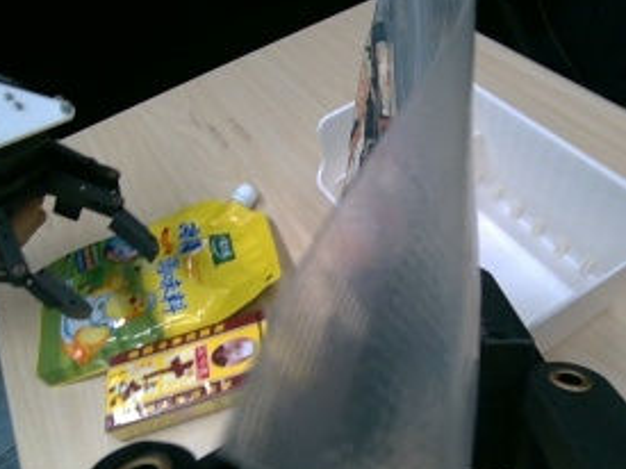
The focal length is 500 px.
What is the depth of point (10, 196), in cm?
31.9
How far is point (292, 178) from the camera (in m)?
0.490
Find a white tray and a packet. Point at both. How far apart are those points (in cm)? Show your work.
White tray: pixel (572, 221), depth ≈ 36.4 cm
Packet: pixel (158, 299), depth ≈ 39.1 cm
Offset in the image plane ≈ 32.2 cm
Depth offset = 39.1 − 36.4 = 2.7 cm
Total distance = √(offset in the image plane² + depth offset²) = √(32.2² + 2.7²) = 32.3 cm
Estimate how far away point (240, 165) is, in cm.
51.4
